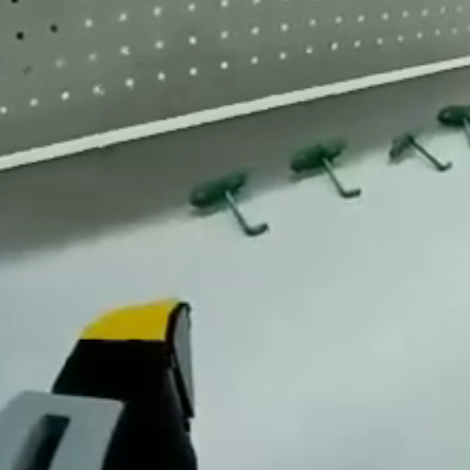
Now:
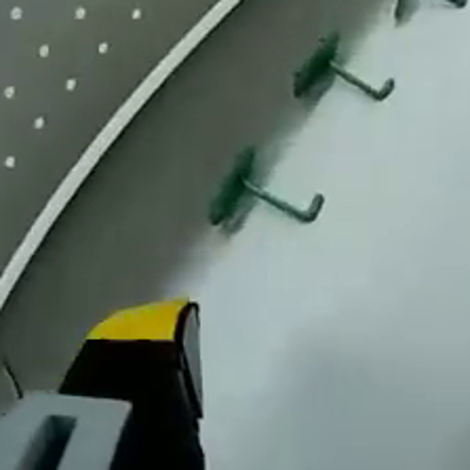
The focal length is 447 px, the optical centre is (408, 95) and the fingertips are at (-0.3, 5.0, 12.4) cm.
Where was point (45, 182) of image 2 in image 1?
[78, 126]
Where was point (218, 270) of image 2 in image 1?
[175, 228]
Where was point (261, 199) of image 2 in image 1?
[230, 208]
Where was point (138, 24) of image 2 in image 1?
[191, 78]
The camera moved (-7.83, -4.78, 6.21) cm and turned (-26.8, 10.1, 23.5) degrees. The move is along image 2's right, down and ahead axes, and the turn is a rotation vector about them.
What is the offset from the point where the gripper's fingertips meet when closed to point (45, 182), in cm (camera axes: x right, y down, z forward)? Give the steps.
In image 1: (78, 126)
Lens distortion: too large to triangulate
Depth ≈ 17.4 cm
Right of the camera ≈ -19.2 cm
Down from the camera ≈ 4.6 cm
From the fingertips = (right, down, depth) - fingertips = (-19.2, 4.6, 17.4) - (-0.3, 5.0, 12.4) = (-18.9, -0.4, 5.0) cm
Between the fingers? no
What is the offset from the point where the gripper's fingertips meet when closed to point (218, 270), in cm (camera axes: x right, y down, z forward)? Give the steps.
In image 1: (175, 228)
Lens distortion: too large to triangulate
Depth ≈ 18.0 cm
Right of the camera ≈ -8.7 cm
Down from the camera ≈ 8.0 cm
From the fingertips = (right, down, depth) - fingertips = (-8.7, 8.0, 18.0) - (-0.3, 5.0, 12.4) = (-8.4, 3.0, 5.6) cm
Between the fingers? no
